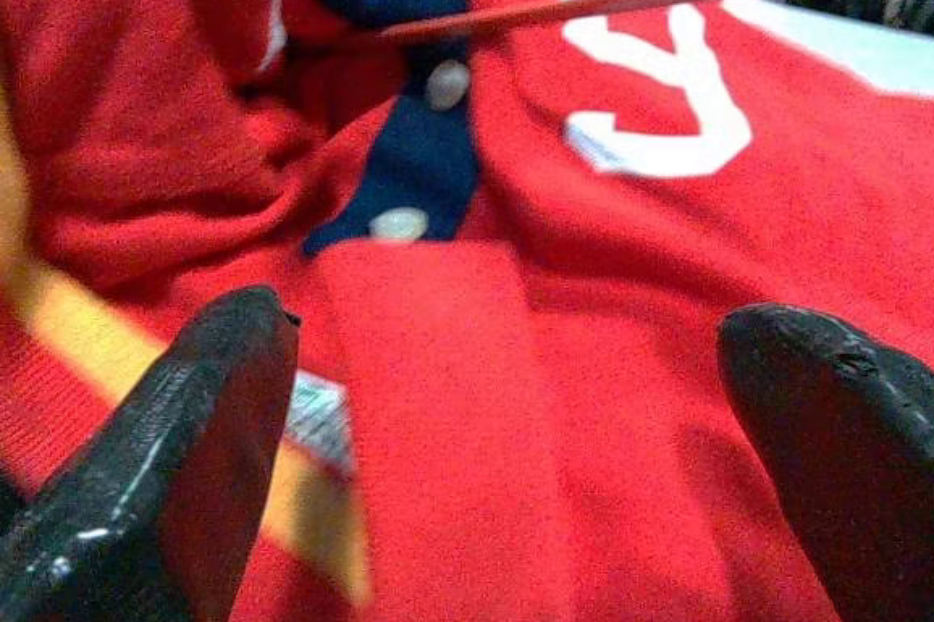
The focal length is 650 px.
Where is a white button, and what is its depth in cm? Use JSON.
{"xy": [403, 223], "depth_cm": 15.6}
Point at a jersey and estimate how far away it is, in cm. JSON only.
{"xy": [514, 256], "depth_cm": 15.5}
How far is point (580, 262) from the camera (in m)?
0.147
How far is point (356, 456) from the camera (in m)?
0.108
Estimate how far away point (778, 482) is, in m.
0.088
